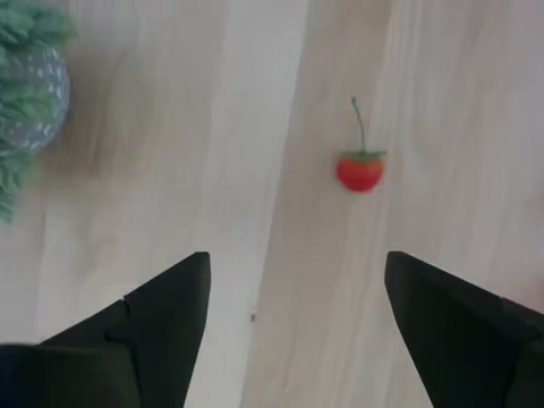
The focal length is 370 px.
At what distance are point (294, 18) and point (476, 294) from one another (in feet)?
0.633

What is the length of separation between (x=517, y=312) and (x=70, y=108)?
241 mm

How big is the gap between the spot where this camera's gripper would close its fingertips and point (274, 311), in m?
0.132

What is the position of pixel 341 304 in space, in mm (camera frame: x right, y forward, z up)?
(44, 232, -64)

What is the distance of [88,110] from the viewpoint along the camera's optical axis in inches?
8.71

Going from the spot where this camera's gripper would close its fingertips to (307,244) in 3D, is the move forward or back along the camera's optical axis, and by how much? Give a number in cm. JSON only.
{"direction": "forward", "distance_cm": 11.9}

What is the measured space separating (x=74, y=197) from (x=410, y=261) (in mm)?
206

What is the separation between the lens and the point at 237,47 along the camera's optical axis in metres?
0.218

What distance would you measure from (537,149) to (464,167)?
46 millimetres

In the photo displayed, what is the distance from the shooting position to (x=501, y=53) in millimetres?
219

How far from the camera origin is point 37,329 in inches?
9.19

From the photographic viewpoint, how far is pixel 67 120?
0.222 meters

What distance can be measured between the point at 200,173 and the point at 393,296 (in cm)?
15.2

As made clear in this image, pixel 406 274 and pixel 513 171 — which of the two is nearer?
pixel 406 274

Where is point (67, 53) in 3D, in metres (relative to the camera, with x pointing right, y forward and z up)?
(-0.123, 0.219, 0.091)

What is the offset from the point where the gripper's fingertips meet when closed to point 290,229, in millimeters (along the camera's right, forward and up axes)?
(3, 118, 4)

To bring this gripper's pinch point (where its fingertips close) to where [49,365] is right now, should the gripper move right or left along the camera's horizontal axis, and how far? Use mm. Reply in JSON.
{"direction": "left", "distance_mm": 34}

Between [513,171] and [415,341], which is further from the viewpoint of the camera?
[513,171]

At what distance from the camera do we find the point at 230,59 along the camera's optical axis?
219mm

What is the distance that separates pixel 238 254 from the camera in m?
0.229

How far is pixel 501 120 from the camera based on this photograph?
22.3 cm

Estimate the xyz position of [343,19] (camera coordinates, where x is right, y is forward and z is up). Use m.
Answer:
(0.042, 0.217, 0.109)

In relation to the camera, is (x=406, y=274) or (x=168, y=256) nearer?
(x=406, y=274)

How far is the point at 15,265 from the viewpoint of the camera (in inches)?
9.04

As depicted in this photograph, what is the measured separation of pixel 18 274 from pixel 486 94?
1.024 ft

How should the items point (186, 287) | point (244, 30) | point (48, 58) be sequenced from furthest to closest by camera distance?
point (244, 30) → point (48, 58) → point (186, 287)

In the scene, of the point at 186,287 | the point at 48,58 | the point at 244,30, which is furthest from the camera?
the point at 244,30
